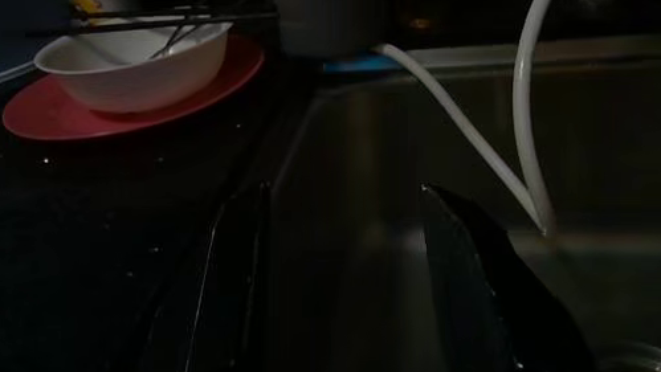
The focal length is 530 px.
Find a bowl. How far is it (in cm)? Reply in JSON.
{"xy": [109, 73], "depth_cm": 37.4}
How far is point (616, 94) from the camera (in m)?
0.471
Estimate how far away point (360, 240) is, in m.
0.530
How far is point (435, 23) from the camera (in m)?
0.525
